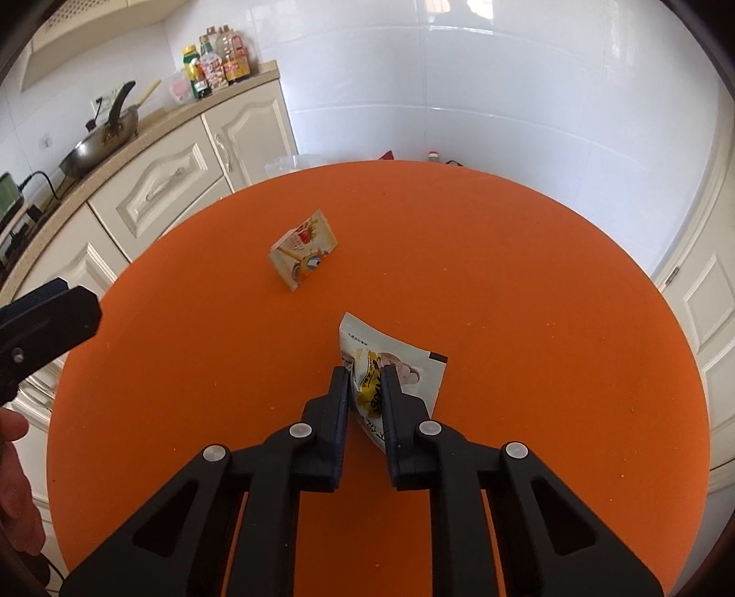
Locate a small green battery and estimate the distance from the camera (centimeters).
I can't find the small green battery in this picture.
Point to a round orange table, then give the depth in centimeters.
(x=551, y=321), 14.1 centimetres
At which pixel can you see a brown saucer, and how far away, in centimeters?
I can't find the brown saucer in this picture.
Find a small printed snack packet and give the pixel.
(x=302, y=250)
